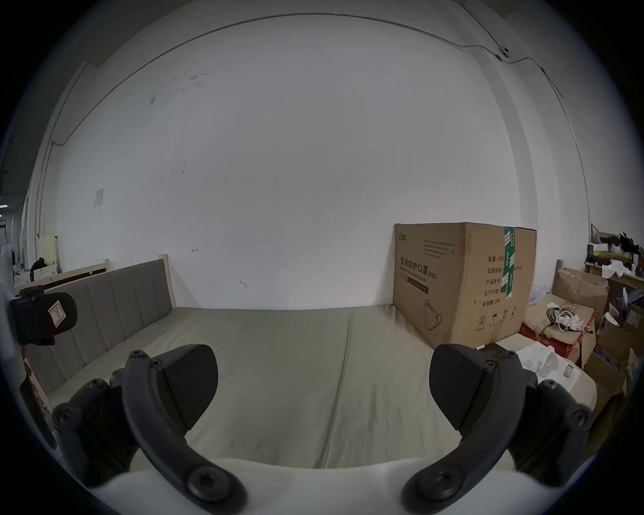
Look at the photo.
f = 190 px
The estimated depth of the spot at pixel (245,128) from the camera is 953 millimetres.
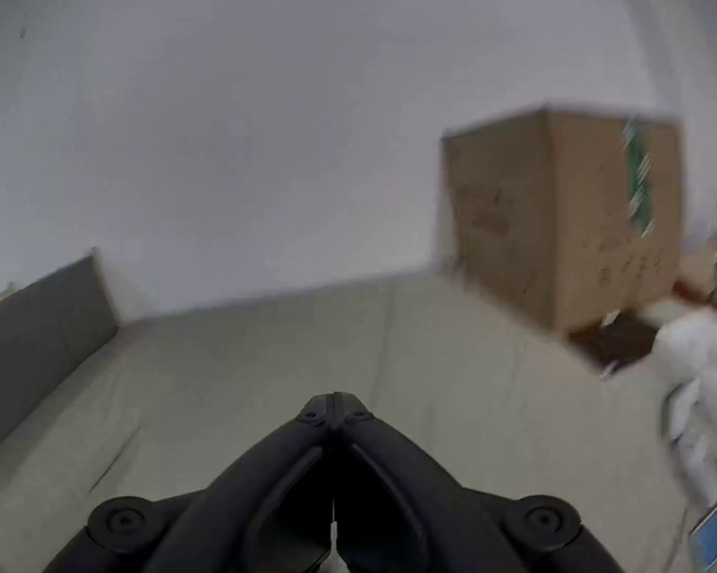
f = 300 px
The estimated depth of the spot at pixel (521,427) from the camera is 399 millimetres.
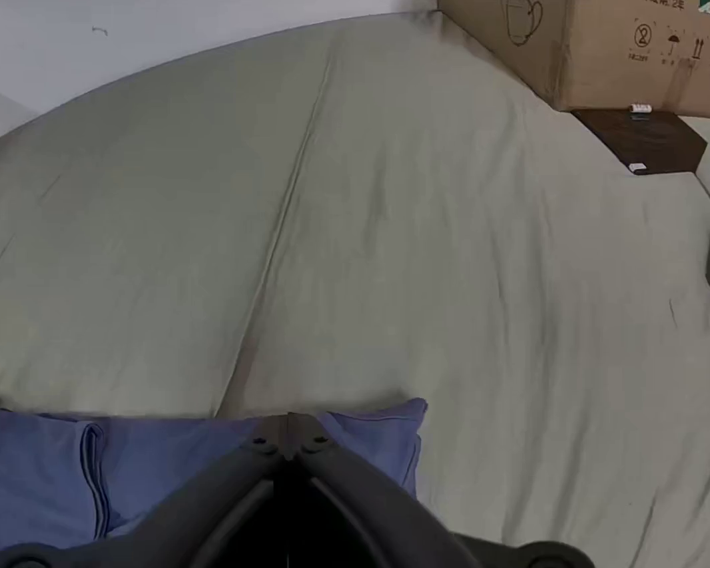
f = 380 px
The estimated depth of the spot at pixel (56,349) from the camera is 316 millimetres.
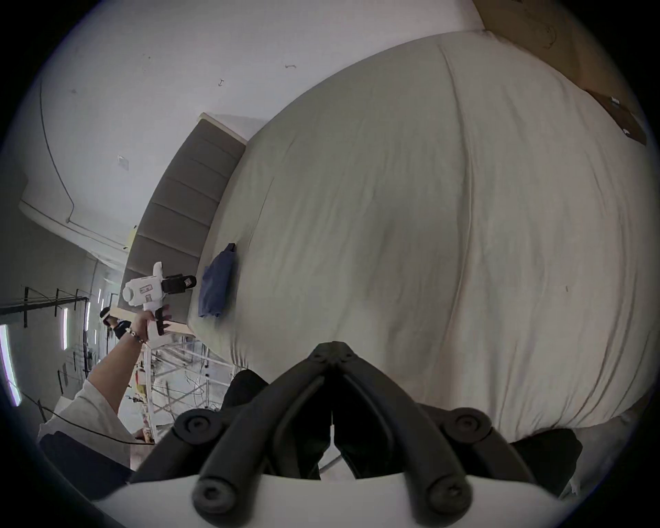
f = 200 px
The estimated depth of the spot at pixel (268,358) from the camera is 316 millimetres.
